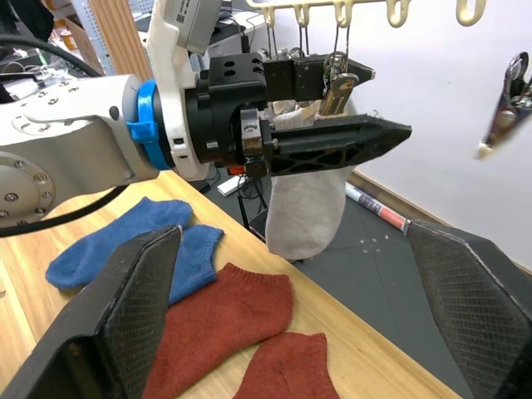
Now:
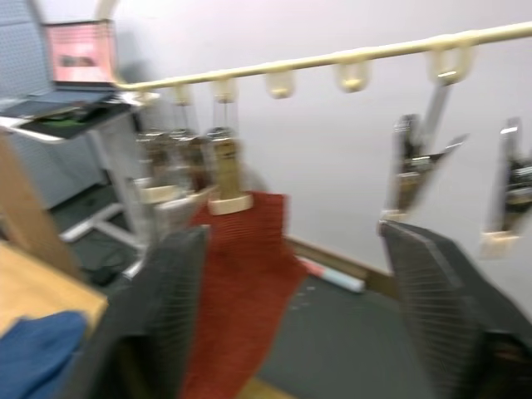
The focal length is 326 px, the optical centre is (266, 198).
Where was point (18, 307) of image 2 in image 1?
[142, 190]
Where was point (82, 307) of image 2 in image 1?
[188, 200]
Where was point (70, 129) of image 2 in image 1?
hidden
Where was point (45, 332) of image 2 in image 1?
[161, 211]
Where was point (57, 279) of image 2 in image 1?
[170, 175]
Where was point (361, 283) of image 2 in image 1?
hidden
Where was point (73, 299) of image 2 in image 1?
[181, 192]
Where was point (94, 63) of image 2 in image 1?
out of view
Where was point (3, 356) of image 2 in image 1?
[133, 221]
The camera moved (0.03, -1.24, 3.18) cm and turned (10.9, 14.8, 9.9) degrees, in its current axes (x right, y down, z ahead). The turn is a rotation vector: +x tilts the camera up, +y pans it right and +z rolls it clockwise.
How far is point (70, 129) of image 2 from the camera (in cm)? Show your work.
Match in image 1: hidden, so can't triangulate
Estimated depth: about 91.3 cm
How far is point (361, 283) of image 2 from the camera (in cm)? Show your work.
Match in image 1: hidden, so can't triangulate
Estimated depth: about 120.6 cm
